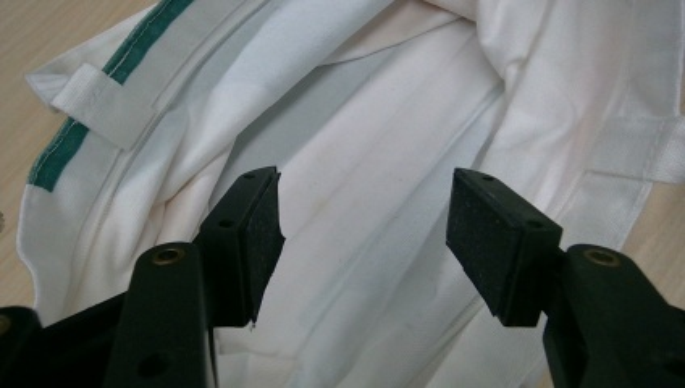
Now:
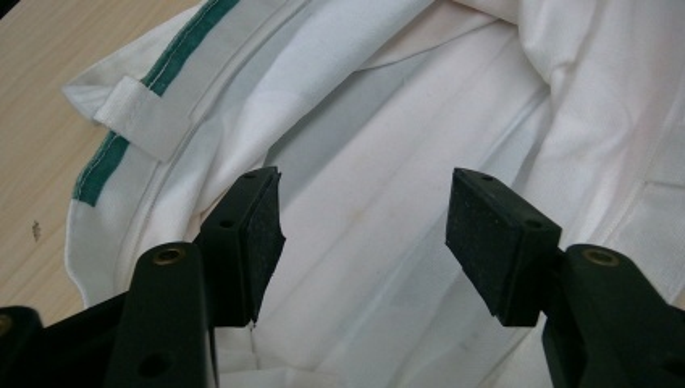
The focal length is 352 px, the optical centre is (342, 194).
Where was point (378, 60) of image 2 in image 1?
[345, 55]
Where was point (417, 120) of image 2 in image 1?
[381, 113]
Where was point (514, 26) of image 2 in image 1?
[473, 24]
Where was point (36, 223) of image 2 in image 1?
[2, 214]
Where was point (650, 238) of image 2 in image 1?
[585, 223]
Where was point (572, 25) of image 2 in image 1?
[525, 23]
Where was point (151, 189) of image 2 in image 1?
[112, 177]
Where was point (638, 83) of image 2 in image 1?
[583, 79]
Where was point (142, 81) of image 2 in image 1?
[103, 69]
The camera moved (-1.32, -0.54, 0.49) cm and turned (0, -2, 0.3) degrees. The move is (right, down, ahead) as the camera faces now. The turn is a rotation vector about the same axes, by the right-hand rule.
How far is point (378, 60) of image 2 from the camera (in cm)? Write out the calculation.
In image 1: (345, 55)
Lens distortion: small
Corrected for the turn = (345, 55) rotated by (0, 2, -0.3) degrees = (357, 55)
Disparity in x = 357 - 378 = -21 px
Pixels from centre = 357 - 342 = 15 px
Depth = (focal length * move right - pixels from centre * move ahead) / disparity = (352 * (-1.32) - 15 * 0.49) / (-21) = (-464.64 - 7.35) / (-21) = -471.99 / (-21) = 22.5 cm
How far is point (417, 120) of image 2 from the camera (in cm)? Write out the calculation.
In image 1: (381, 113)
Lens distortion: small
Corrected for the turn = (381, 113) rotated by (0, 2, -0.3) degrees = (393, 112)
Disparity in x = 393 - 417 = -24 px
Pixels from centre = 393 - 342 = 51 px
Depth = (focal length * move right - pixels from centre * move ahead) / disparity = (352 * (-1.32) - 51 * 0.49) / (-24) = (-464.64 - 24.99) / (-24) = -489.63 / (-24) = 20.4 cm
